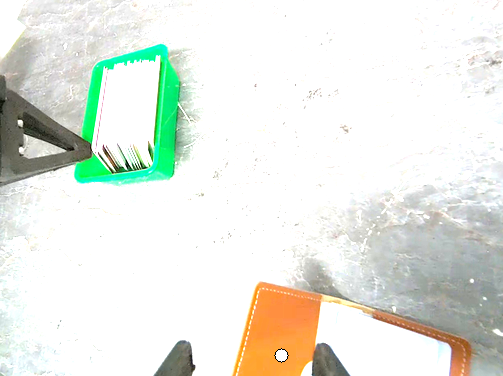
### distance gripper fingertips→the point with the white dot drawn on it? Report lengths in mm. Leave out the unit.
111

